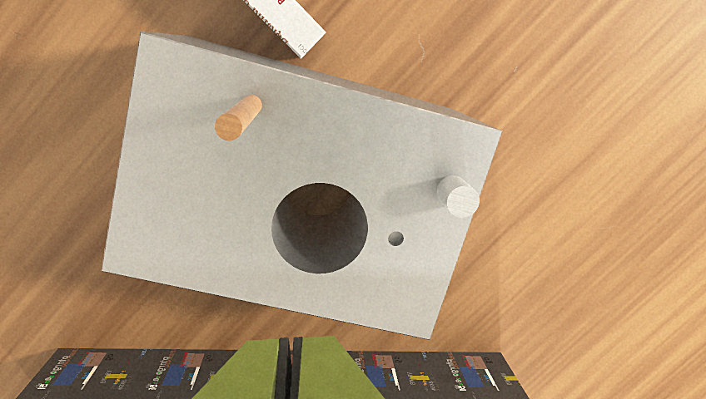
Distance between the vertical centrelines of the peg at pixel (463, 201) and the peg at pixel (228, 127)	8.1cm
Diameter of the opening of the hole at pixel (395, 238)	0.6cm
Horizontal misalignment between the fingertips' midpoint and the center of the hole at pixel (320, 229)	0.7cm
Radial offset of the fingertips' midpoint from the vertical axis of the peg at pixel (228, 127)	4.8cm
